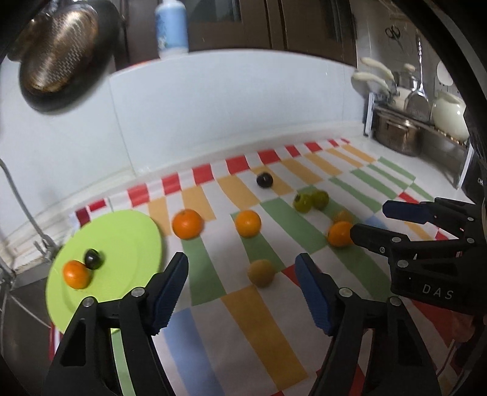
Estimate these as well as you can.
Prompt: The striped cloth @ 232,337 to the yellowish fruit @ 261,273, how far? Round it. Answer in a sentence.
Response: In the real scene, the striped cloth @ 232,337 and the yellowish fruit @ 261,273 are separated by 7 centimetres, point to point.

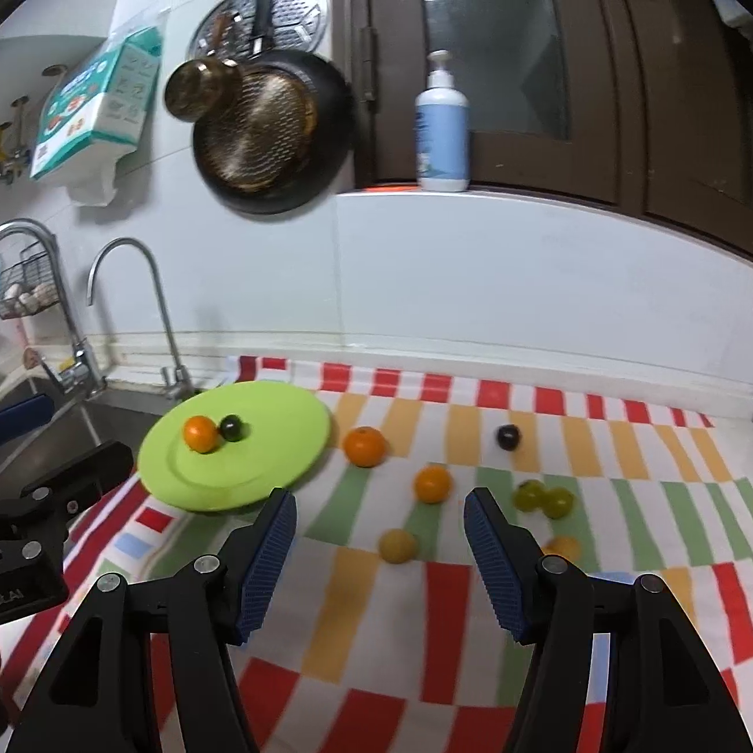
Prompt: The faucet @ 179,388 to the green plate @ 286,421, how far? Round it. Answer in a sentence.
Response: In the real scene, the faucet @ 179,388 and the green plate @ 286,421 are separated by 19 centimetres, point to point.

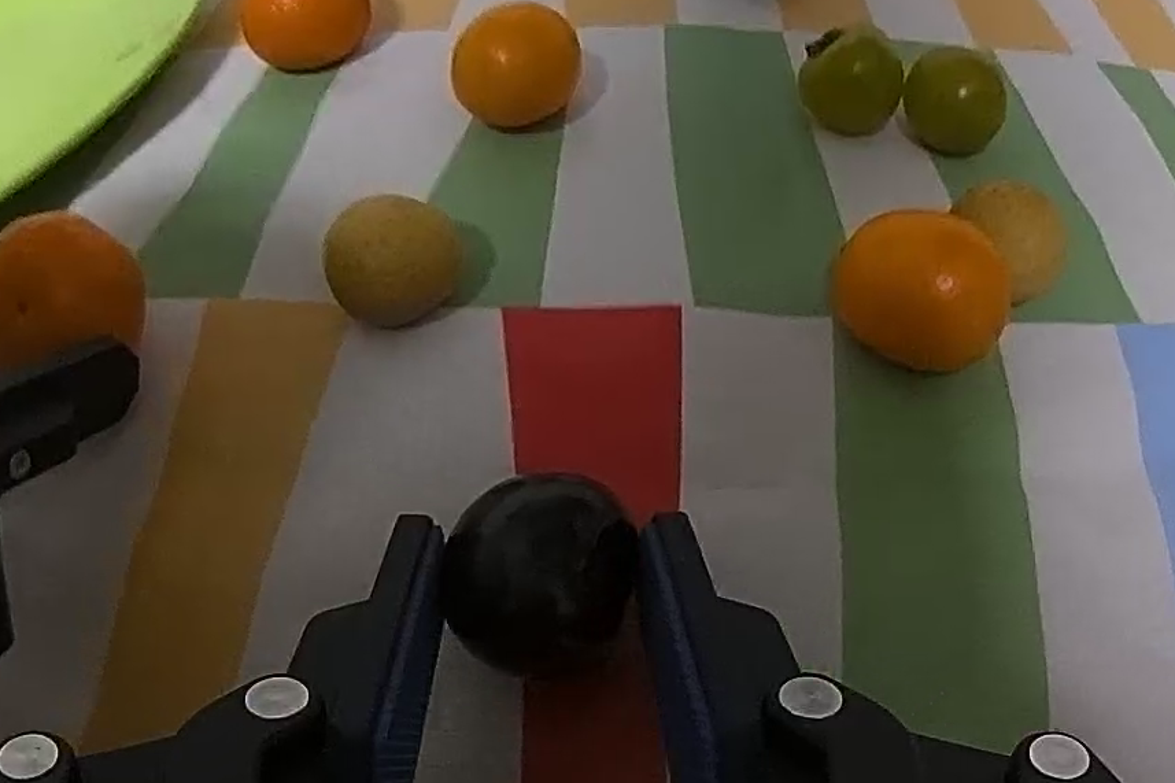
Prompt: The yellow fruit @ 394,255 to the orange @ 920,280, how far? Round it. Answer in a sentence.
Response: In the real scene, the yellow fruit @ 394,255 and the orange @ 920,280 are separated by 10 centimetres, point to point.

